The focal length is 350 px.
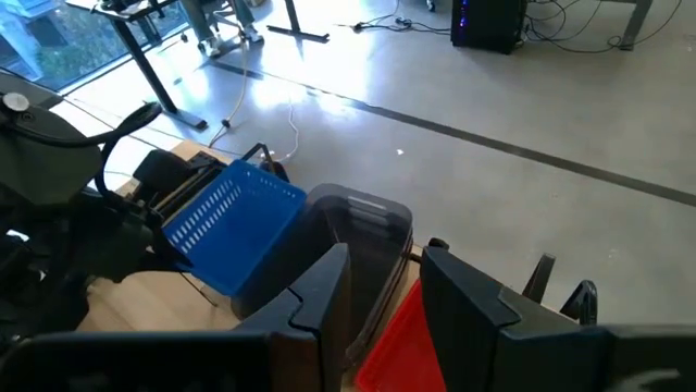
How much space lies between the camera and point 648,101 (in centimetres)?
203.6

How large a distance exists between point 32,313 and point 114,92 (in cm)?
302.3

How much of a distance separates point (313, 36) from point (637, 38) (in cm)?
252.1

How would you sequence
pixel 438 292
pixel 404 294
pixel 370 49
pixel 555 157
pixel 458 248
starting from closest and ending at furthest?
1. pixel 438 292
2. pixel 404 294
3. pixel 458 248
4. pixel 555 157
5. pixel 370 49

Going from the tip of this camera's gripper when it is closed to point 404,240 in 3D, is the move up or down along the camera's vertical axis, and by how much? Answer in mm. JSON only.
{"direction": "down", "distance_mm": 38}

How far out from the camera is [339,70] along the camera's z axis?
9.032 feet

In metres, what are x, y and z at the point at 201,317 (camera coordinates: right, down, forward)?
(-0.240, 0.187, 0.550)

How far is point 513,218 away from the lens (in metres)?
1.615

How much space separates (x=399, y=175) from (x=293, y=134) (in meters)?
0.795

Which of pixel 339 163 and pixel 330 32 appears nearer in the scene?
pixel 339 163

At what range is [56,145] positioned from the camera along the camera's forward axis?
9.56 inches

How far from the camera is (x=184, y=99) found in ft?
9.065

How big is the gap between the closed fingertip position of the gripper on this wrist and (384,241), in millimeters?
409

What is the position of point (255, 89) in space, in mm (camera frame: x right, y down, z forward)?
(-771, -835, 2727)

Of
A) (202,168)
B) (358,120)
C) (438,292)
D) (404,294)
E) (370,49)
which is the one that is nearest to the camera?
(438,292)

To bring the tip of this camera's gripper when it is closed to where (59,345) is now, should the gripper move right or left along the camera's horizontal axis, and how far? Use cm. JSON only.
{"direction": "left", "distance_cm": 3.9}

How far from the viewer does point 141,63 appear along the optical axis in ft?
7.445

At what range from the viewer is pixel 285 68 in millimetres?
2895

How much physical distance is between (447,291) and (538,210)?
175.1 cm

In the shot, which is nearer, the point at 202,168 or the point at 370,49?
the point at 202,168

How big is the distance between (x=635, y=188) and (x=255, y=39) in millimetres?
3142

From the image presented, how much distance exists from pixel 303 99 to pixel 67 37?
2253 mm

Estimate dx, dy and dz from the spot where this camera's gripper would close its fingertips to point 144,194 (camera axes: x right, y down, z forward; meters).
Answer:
(-0.206, -0.022, 0.216)

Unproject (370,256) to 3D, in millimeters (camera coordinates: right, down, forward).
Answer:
(24, 89, 538)

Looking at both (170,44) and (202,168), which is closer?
(202,168)

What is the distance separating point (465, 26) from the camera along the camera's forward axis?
2628 mm

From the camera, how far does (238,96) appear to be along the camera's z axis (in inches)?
105.62
